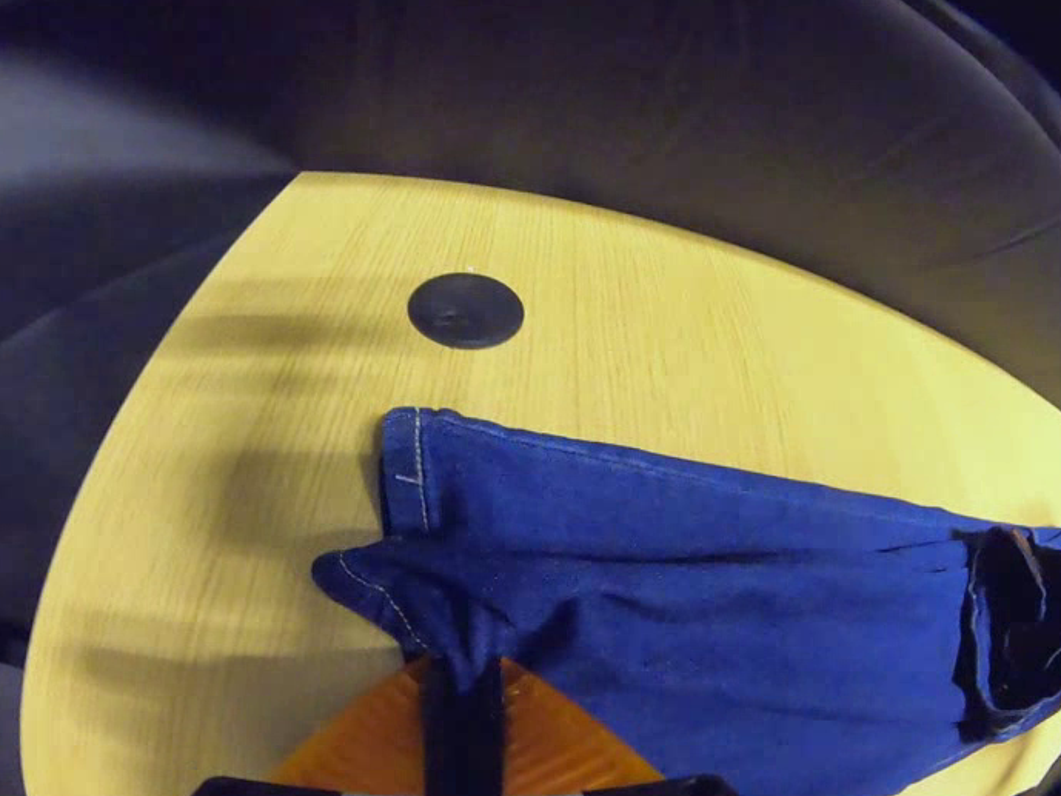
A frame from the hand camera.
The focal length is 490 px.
Query: Does a 0.04 metres opening suffice to grasp the round dark cap across its width? (yes/no)
Result: no
Query: Taking depth into account, what's the distance between the pale wooden tabletop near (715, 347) and the round dark cap near (467, 311) in m?
Result: roughly 0.133 metres
